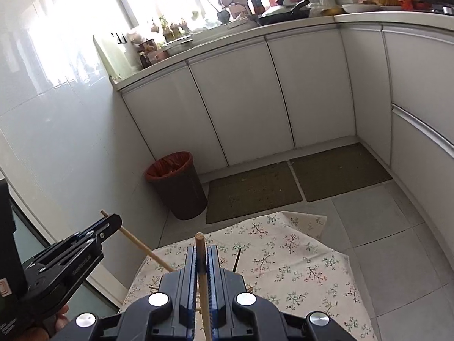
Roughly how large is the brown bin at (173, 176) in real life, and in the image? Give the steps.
True size ≈ 36.9 cm
Edge pixels: (162, 158), (202, 211)
Size in pixels = √((202 − 162)² + (211 − 158)²) = 66 px
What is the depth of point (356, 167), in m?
1.056
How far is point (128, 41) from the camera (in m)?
1.328
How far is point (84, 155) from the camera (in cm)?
81.1
